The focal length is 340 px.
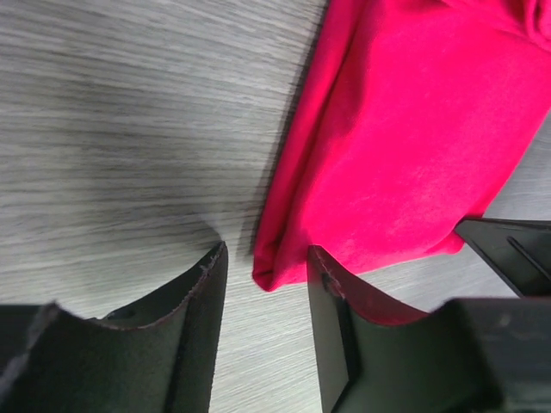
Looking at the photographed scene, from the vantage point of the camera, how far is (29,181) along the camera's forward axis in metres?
0.098

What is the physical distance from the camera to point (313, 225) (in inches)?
6.05

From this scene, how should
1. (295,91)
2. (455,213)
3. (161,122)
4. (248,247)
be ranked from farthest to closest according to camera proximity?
(455,213)
(248,247)
(295,91)
(161,122)

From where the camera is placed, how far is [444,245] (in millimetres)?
259

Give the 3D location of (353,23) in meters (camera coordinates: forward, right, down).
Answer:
(0.120, 0.028, -0.066)

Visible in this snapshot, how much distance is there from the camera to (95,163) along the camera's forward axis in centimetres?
10.6

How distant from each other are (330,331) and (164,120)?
8.3 cm

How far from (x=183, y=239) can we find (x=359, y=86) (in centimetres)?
9.2

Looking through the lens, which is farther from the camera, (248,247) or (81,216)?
(248,247)

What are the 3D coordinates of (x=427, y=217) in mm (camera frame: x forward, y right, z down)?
(209, 94, 6)

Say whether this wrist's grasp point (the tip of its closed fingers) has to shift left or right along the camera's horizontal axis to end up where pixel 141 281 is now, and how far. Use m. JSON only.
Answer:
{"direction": "left", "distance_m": 0.052}

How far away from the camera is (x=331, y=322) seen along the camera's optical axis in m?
0.087

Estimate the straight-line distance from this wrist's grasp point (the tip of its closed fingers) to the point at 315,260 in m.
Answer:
0.031

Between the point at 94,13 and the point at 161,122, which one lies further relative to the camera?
the point at 161,122

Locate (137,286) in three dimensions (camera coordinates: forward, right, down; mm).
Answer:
(137, -57, 32)

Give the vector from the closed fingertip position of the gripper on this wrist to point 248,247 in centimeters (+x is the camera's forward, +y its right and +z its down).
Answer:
(1.2, -1.0, 0.0)

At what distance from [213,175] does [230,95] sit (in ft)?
0.102

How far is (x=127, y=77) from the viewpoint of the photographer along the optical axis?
0.099 meters

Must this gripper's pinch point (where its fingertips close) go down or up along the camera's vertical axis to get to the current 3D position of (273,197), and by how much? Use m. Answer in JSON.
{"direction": "up", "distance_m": 0.023}

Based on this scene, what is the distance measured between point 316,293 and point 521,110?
18.5 centimetres

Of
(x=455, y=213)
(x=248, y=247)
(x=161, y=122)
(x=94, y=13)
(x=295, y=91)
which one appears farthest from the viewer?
(x=455, y=213)

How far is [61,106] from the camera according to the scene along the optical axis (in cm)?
9.4

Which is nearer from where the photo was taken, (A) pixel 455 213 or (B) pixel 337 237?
(B) pixel 337 237

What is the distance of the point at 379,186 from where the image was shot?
0.551 feet

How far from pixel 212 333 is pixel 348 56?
0.108m

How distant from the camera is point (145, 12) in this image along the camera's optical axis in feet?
0.307

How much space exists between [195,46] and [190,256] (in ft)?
0.271
